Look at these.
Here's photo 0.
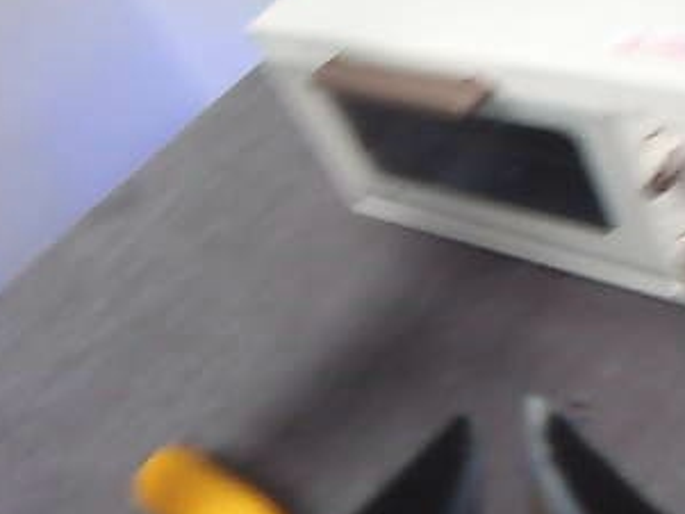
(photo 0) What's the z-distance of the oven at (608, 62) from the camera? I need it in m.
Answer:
Roughly 0.510 metres.
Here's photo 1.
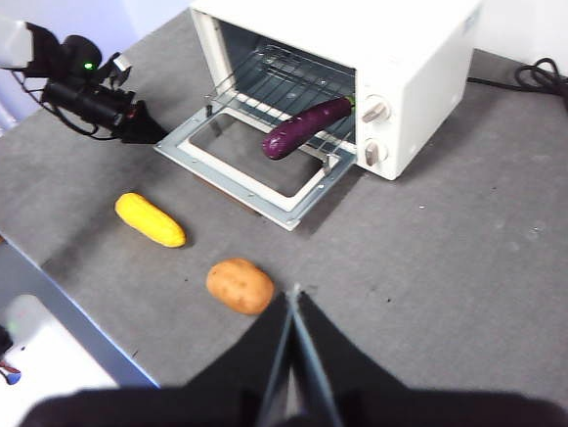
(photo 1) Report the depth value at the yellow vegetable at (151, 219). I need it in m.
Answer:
About 0.645 metres from the camera.
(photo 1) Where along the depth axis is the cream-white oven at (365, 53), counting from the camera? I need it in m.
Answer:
0.534 metres from the camera.
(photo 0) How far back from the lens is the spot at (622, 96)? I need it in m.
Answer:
It's 0.507 metres away.
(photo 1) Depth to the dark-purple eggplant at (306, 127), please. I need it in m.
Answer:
The depth is 0.602 metres.
